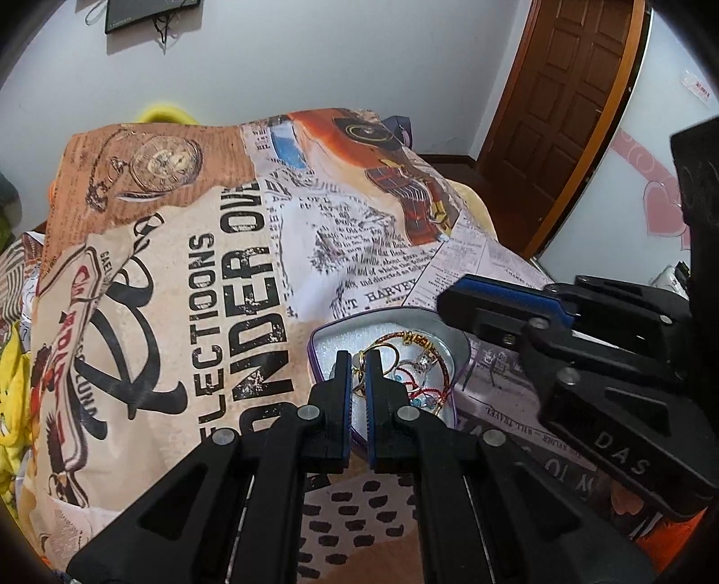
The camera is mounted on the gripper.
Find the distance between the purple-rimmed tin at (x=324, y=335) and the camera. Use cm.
about 16.1 cm

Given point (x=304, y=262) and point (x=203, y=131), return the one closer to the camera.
point (x=304, y=262)

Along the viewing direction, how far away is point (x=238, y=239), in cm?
about 21.6 cm

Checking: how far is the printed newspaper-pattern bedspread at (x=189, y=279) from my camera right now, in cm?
about 18.6 cm

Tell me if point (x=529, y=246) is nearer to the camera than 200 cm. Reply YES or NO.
YES

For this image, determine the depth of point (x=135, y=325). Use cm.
about 14.9 cm

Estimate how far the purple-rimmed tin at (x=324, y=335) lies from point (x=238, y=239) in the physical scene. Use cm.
about 12.1 cm

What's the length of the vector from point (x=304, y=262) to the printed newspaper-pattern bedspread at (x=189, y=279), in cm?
about 9.5 cm

